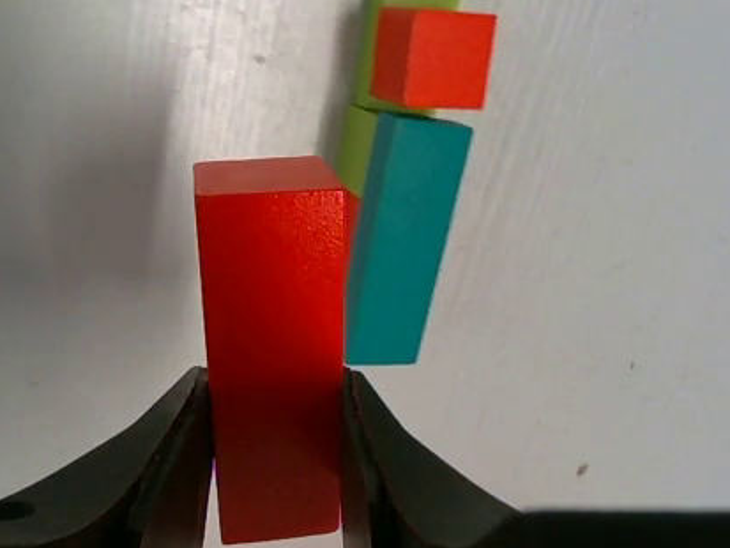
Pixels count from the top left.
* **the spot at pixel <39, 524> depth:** 2.6 inches
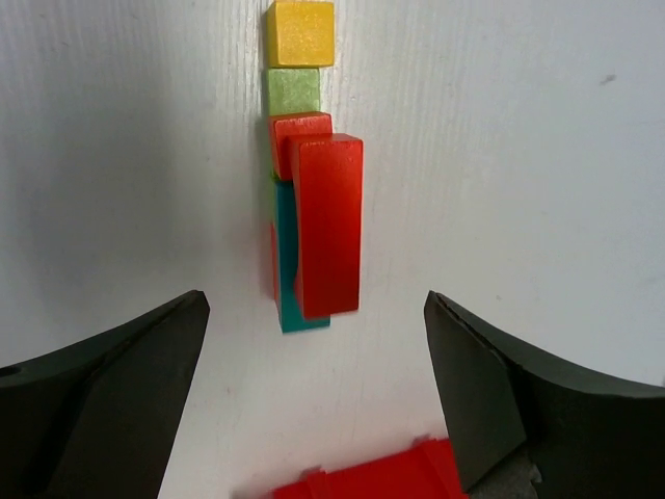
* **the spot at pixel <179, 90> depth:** 7.3 inches
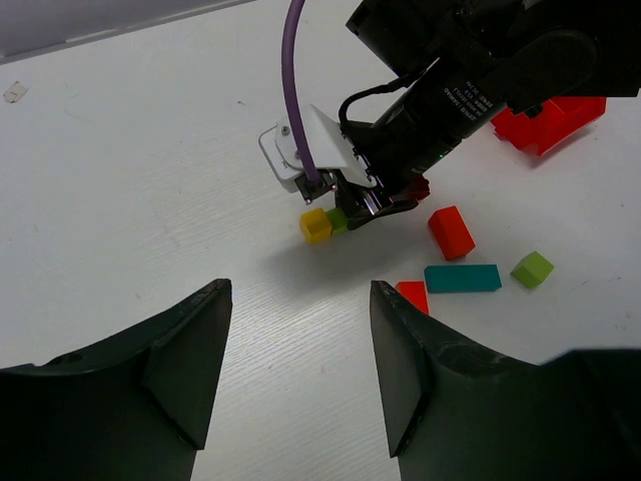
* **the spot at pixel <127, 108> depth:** 18.4 inches
